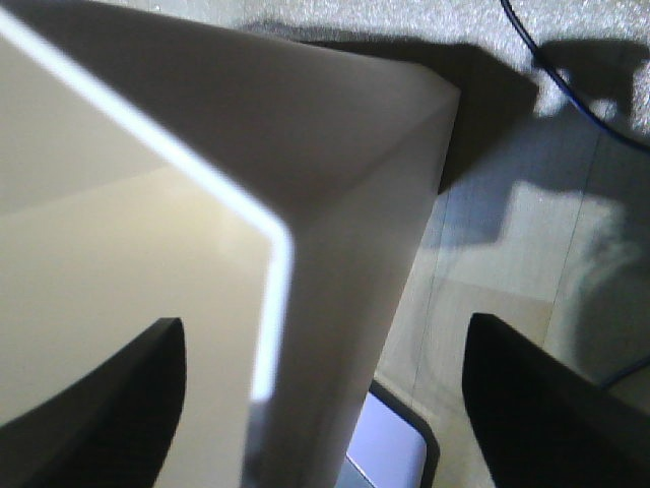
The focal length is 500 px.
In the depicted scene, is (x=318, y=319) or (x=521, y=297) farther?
(x=521, y=297)

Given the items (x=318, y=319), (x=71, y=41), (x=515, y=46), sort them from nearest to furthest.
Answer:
(x=318, y=319)
(x=71, y=41)
(x=515, y=46)

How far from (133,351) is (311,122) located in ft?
0.267

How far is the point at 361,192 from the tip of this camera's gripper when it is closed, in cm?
4.0

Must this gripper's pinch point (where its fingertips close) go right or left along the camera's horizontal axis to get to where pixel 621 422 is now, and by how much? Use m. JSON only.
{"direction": "right", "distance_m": 0.043}

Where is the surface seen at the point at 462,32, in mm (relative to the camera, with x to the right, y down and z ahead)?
(134, -192, 496)

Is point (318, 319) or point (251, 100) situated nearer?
point (318, 319)

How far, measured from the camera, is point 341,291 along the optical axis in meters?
0.153

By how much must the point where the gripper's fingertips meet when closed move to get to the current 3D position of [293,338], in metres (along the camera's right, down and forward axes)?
(-0.005, -0.012, -0.037)

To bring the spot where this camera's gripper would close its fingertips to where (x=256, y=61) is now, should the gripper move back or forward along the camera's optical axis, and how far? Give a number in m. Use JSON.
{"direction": "forward", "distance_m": 0.065}

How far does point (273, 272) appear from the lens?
2.95 inches

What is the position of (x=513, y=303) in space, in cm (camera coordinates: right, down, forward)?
(19.8, 7.9, 53.4)

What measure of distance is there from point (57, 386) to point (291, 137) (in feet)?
0.776

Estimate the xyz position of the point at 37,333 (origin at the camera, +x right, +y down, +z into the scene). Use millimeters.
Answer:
(-173, 63, 304)

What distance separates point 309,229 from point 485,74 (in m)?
0.455

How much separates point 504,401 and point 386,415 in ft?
1.898

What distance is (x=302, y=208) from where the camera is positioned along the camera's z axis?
0.100m

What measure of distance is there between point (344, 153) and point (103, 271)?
0.302 m

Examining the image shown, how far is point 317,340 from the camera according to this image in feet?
0.327

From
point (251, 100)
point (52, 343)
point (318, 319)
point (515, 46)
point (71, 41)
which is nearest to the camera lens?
point (318, 319)

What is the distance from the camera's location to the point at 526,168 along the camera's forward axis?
50.0 cm

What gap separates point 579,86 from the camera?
455mm

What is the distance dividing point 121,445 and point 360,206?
0.085 meters

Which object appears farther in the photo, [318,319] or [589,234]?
[589,234]

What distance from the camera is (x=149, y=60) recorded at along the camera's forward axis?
0.135m

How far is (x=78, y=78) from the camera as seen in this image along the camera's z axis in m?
0.109

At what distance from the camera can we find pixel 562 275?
0.508 m
